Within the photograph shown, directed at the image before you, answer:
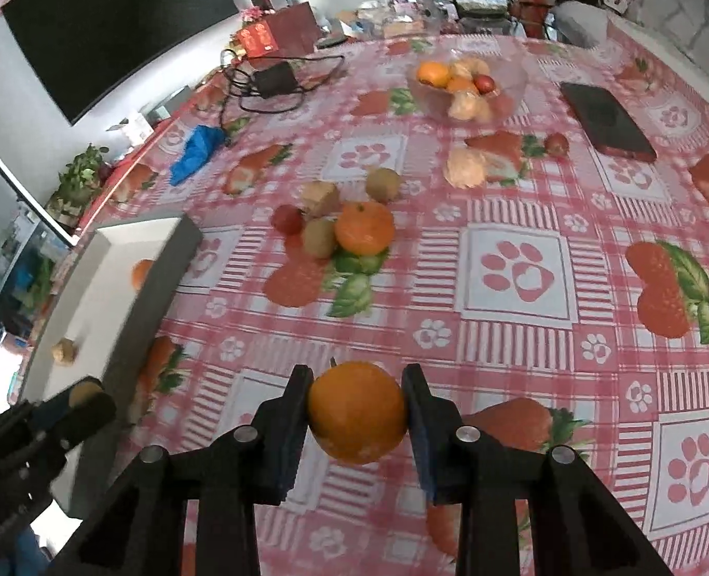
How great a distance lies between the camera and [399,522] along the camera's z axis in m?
0.120

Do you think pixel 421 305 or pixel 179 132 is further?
pixel 179 132

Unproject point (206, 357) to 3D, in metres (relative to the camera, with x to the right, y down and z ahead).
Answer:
(-0.103, 0.048, 0.202)

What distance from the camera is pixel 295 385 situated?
0.102 metres

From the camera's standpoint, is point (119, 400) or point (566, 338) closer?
point (566, 338)

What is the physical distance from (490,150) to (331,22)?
3982 mm

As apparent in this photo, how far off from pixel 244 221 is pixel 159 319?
114mm

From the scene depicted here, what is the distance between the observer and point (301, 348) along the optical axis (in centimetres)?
18.7

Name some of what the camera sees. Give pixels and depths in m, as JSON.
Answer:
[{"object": "dark phone", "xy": [608, 121], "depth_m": 0.219}, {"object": "blue cloth", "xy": [198, 151], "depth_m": 0.376}, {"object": "small red fruit", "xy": [287, 220], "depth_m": 0.232}, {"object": "walnut", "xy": [321, 197], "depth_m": 0.229}, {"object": "peeled citrus", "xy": [466, 167], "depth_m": 0.212}]

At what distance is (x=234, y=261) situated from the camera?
0.800ft

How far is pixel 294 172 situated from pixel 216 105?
38.8 cm

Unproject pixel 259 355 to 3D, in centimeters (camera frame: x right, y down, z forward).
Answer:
(-6.0, 4.2, 19.2)

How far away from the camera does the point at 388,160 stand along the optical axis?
0.870 ft

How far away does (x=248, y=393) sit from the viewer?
179 mm

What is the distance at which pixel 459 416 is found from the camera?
0.087 metres

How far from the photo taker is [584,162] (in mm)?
210

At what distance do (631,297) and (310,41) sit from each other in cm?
302.5

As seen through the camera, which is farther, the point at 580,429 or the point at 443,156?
the point at 443,156
